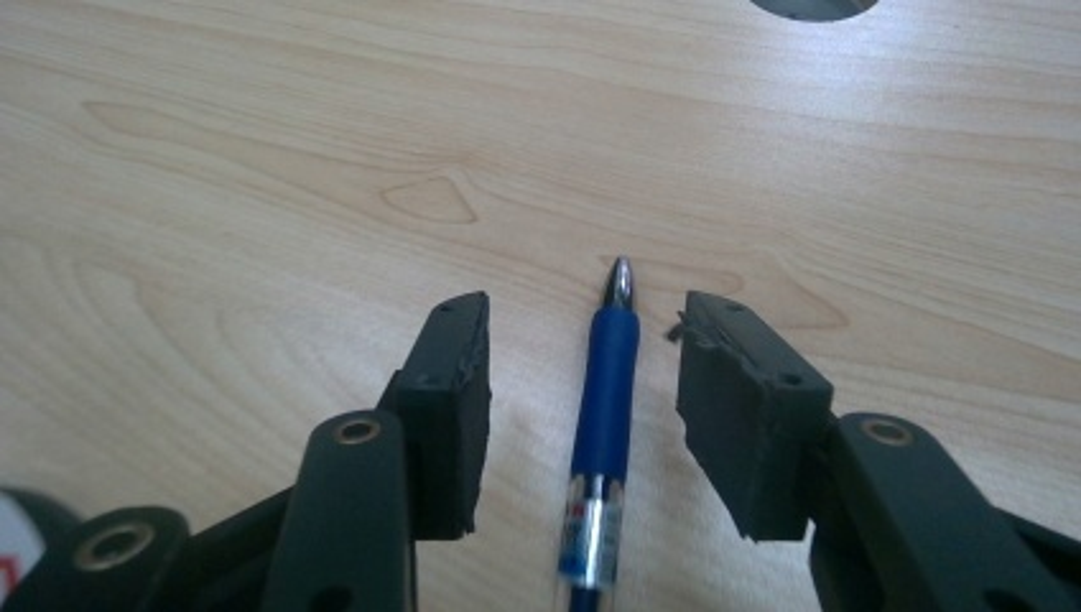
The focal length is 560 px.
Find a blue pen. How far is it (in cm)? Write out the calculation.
Location: (590, 518)
Edges: (576, 433), (627, 438)
Span in the image = sqrt((627 - 576)**2 + (438 - 433)**2) = 51 px
True span ~ 1.1 cm
Depth = focal length * true span / span in the image = 560 * 1.1 / 51 = 12.1 cm
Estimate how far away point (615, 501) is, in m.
0.114
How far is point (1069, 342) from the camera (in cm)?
12.8
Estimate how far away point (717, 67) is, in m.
0.179
